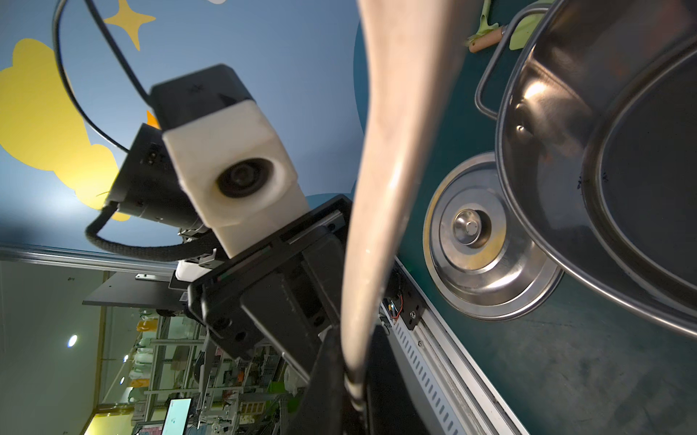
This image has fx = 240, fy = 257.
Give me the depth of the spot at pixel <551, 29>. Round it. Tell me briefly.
The depth is 21 centimetres.
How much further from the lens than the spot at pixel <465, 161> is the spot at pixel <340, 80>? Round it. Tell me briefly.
It's 21 centimetres farther away.
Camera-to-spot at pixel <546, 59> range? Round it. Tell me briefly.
I'd estimate 22 centimetres.
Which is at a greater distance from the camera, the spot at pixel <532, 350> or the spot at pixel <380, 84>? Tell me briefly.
I'd go with the spot at pixel <532, 350>.
